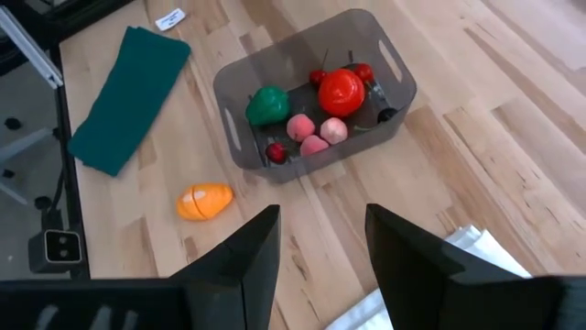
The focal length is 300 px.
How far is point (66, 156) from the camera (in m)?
0.462
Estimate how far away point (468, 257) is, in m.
0.066
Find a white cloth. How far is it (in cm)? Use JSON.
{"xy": [367, 315], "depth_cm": 29.3}
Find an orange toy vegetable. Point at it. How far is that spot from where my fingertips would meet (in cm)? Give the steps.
Where the fingertips would meet: pixel (328, 217), depth ≈ 10.9 cm
Orange toy vegetable: pixel (341, 94), depth ≈ 34.5 cm
Forward = object depth − fingertip depth = 34.5 − 10.9 = 23.6 cm
Right of the fingertips ≈ 3.8 cm
Down from the fingertips ≈ -10.1 cm
Distance = √(forward² + right² + down²) = √(23.6² + 3.8² + (-10.1)²) = 26.0 cm
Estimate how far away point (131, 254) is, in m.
0.381
